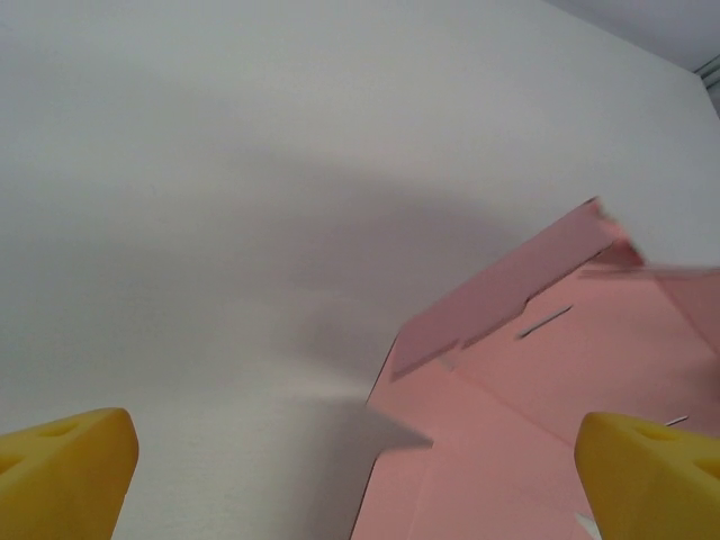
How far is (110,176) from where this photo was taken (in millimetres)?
241

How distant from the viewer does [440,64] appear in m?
0.414

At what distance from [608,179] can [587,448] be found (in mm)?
468

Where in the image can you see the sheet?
(540, 383)

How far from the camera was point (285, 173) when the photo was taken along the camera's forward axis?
0.293 m

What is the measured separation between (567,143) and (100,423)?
49.9 centimetres

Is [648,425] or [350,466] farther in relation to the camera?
[350,466]

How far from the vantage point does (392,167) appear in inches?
13.33

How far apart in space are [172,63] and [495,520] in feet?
1.147

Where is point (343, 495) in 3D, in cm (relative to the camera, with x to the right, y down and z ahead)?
(-0.7, 12.1, 23.5)

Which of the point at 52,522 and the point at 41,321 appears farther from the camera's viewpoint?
the point at 41,321

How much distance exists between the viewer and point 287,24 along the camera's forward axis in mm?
343

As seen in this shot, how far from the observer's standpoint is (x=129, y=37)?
0.277 m

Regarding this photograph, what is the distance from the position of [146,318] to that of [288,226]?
100mm

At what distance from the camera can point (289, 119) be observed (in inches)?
12.23

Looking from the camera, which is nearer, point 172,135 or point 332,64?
point 172,135

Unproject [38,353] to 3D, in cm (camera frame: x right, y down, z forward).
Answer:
(-14.4, 3.8, 19.9)

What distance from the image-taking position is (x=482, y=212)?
36.7 centimetres
